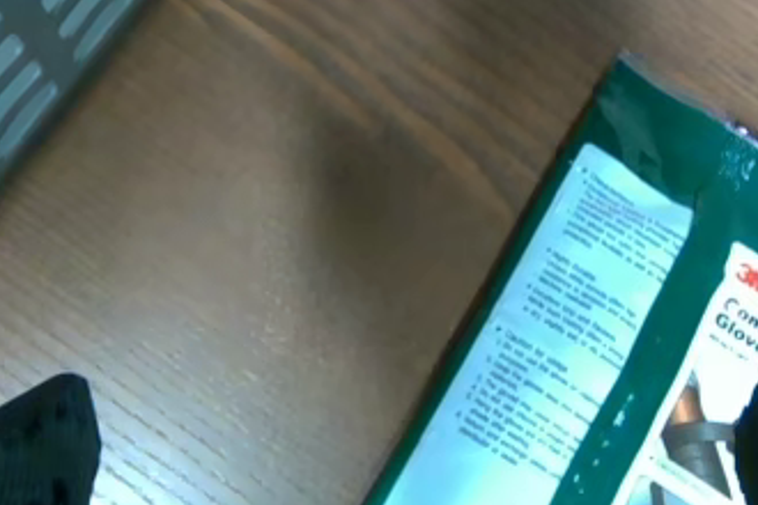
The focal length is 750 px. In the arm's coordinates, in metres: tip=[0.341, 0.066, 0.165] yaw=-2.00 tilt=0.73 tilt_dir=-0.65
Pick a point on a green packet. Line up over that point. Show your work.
Green packet: pixel (692, 272)
Where the gripper would land: (312, 370)
Offset right in the picture ≈ 0.139 m
Offset up in the picture ≈ 0.037 m
Picture right, in the arm's axes = (cos(yaw), sin(yaw)) = (cos(-2.00), sin(-2.00)) = (-0.416, -0.909)
Picture up, in the arm's axes = (-sin(yaw), cos(yaw)) = (0.909, -0.416)
Move = offset right × picture right + offset up × picture up = 0.139 × (-0.416, -0.909) + 0.037 × (0.909, -0.416) = (-0.024, -0.142) m
New position = tip + move = (0.341, 0.066) + (-0.024, -0.142) = (0.317, -0.076) m
Distance to move = √((-0.024)² + (-0.142)²) = 0.144 m
Lined up before the move (within 0.02 m)? 0.144 ≥ 0.02, so no
